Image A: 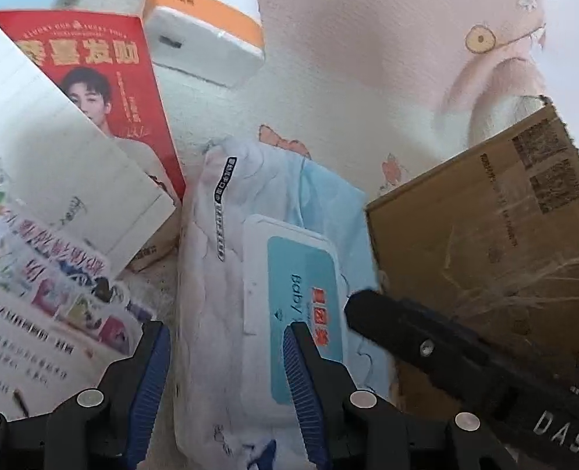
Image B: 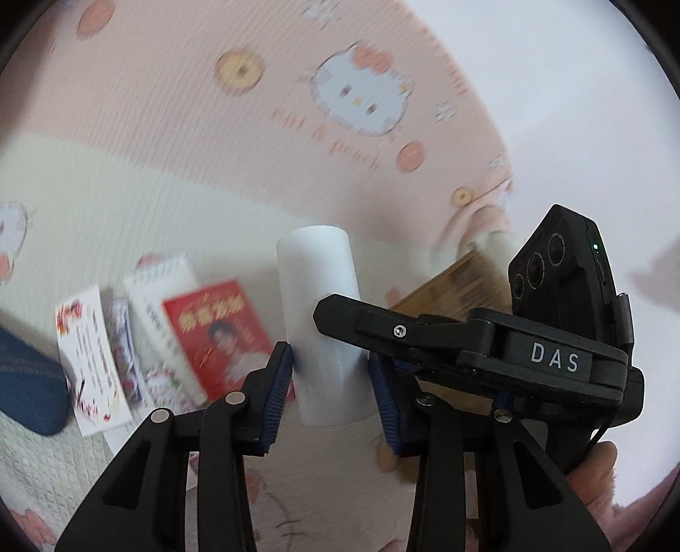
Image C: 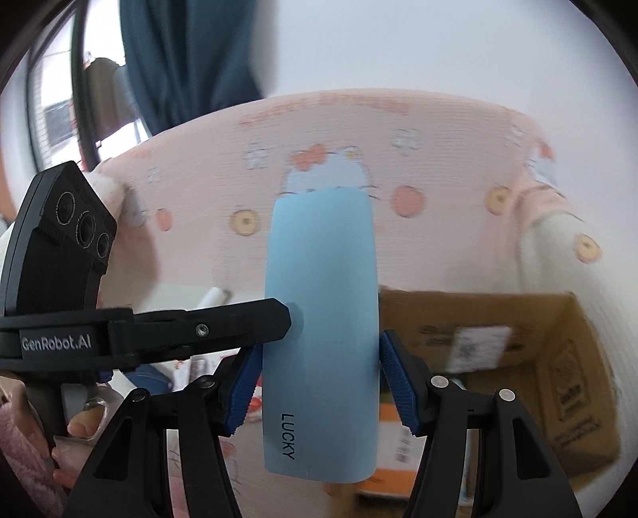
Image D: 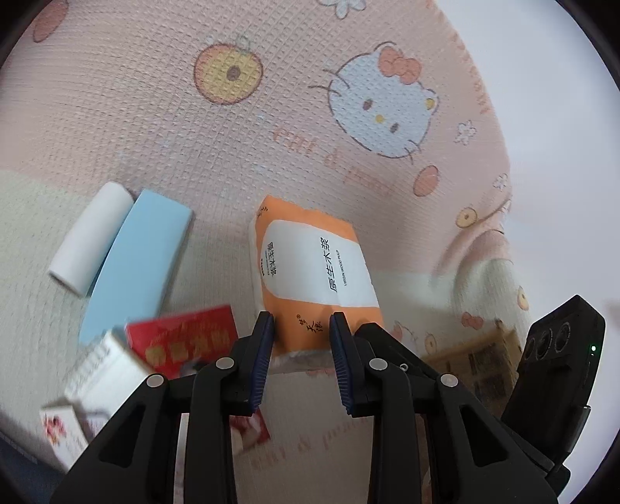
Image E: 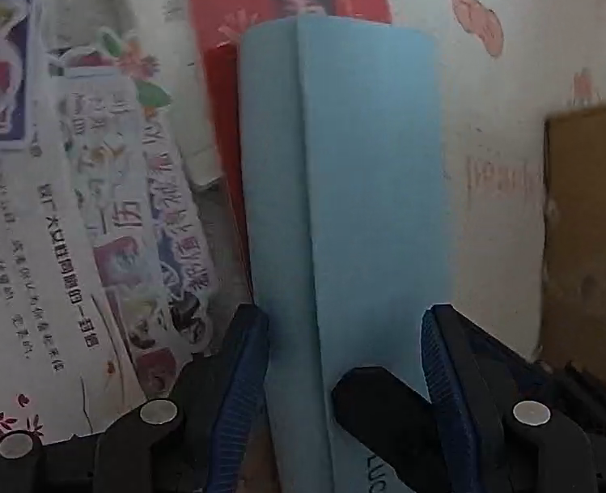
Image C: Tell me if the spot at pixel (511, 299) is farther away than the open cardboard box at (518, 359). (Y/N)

N

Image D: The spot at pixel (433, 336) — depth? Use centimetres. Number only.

46.8

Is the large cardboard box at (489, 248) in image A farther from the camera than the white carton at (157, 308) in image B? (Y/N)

Y

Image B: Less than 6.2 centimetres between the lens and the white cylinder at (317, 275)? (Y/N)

N

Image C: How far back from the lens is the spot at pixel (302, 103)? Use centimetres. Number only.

43.1

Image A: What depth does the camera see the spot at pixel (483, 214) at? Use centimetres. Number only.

23.4

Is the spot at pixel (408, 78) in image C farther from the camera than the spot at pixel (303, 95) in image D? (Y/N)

Y

